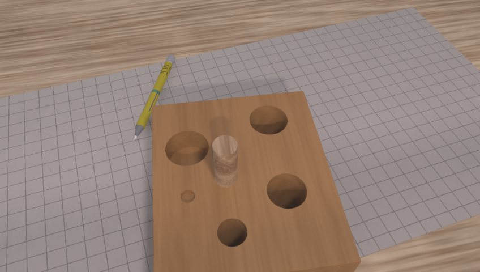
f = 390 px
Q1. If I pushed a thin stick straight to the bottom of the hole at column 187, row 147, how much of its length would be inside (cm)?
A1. 2 centimeters

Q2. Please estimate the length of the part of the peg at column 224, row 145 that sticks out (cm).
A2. 4 centimeters

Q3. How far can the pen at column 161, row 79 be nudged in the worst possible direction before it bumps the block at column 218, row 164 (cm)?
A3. 3 centimeters

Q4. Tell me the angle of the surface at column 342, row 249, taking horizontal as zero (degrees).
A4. 0 degrees

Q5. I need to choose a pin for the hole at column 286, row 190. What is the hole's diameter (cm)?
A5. 3 centimeters

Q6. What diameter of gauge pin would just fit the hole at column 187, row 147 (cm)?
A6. 3 centimeters

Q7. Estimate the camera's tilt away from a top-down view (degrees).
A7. 38 degrees

